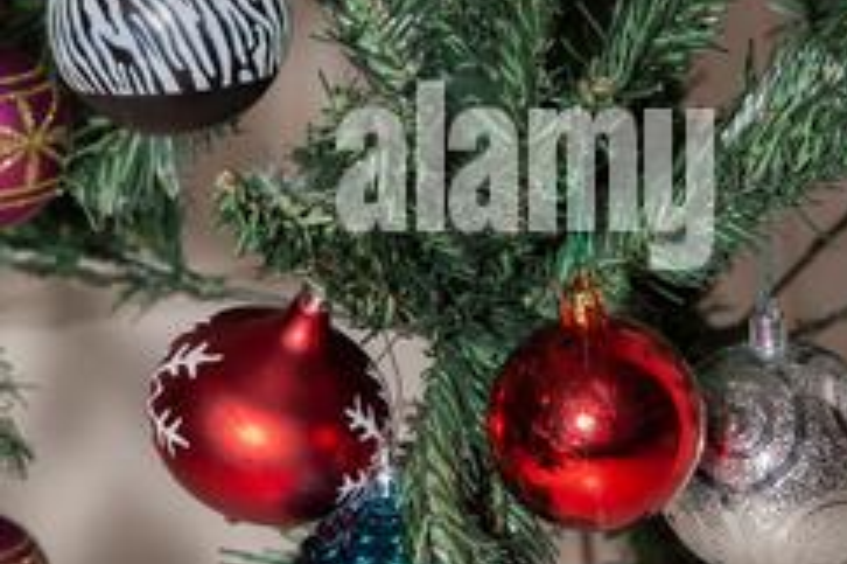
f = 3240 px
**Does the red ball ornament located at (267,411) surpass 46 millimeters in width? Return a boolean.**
true

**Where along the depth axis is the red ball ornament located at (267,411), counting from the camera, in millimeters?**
947 millimeters

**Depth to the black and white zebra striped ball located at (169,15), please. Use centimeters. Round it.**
93 centimeters

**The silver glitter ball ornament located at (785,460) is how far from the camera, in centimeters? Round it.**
98 centimeters

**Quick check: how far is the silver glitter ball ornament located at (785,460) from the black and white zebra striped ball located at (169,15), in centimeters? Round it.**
23 centimeters

